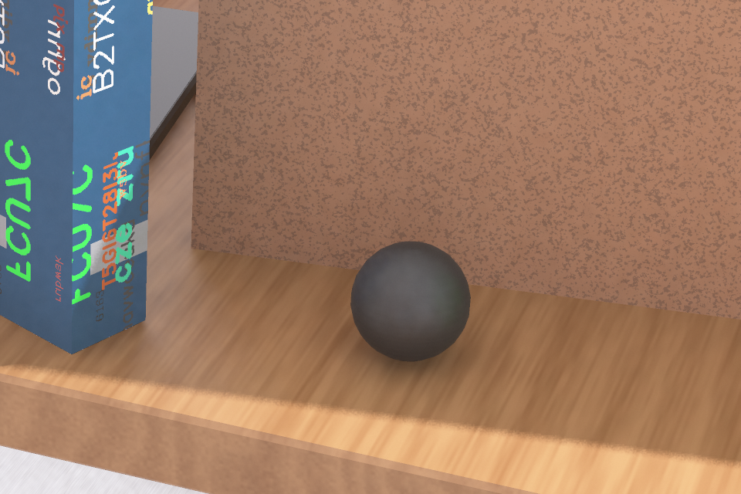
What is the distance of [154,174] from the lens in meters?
1.02

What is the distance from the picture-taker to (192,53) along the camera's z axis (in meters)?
1.11

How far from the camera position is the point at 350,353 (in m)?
0.91

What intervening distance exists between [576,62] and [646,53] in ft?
0.08

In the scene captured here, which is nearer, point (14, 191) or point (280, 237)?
point (14, 191)

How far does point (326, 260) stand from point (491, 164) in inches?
3.02

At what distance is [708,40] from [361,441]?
7.52 inches

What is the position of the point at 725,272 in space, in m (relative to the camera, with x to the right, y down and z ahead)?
(0.132, 0.010, 0.938)

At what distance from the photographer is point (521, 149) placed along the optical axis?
0.93 m

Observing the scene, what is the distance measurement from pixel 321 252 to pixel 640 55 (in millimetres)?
147

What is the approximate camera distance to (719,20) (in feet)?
2.93

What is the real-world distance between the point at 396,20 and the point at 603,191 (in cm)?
10.0

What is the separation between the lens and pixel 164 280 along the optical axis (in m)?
0.95

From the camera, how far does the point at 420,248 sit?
0.89m

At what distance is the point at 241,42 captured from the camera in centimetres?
92.6

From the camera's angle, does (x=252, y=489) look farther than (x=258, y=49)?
No

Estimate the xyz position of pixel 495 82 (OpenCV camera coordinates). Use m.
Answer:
(0.046, -0.060, 0.918)

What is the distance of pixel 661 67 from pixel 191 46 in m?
0.28

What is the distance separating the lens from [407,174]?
3.085 feet

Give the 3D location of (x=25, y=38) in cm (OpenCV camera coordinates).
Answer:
(-11.7, -7.0, 85.3)
